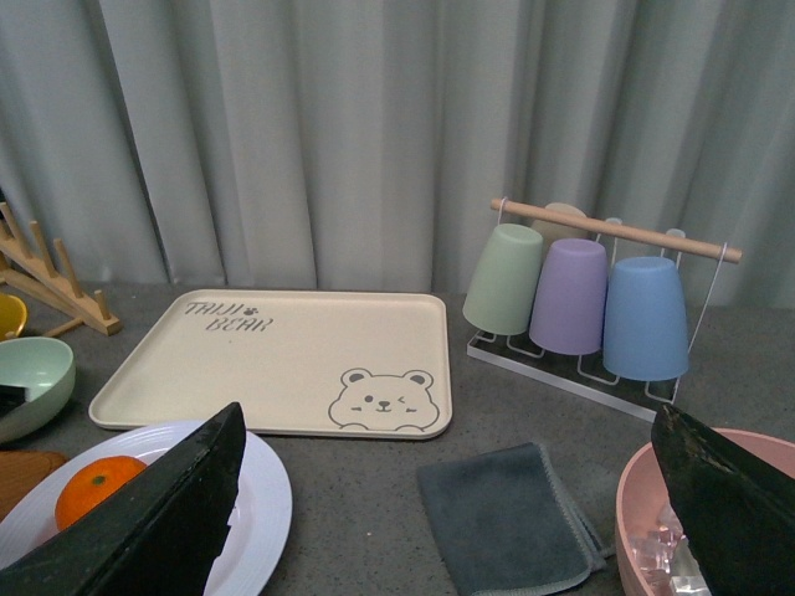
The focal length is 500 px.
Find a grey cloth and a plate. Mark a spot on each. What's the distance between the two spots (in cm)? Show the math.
Grey cloth: pixel (512, 534), depth ≈ 38.3 cm
Plate: pixel (261, 515), depth ≈ 38.2 cm
Offset in the image plane ≈ 19.5 cm
Depth offset = 38.3 - 38.2 = 0.1 cm
Total distance = √(offset in the image plane² + depth offset²) = √(19.5² + 0.1²) = 19.5 cm
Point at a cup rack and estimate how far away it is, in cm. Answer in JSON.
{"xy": [580, 375], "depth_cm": 55.0}
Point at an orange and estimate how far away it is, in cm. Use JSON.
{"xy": [106, 474], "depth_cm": 36.5}
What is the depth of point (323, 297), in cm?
71.5
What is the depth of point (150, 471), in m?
0.08
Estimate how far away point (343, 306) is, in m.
0.70
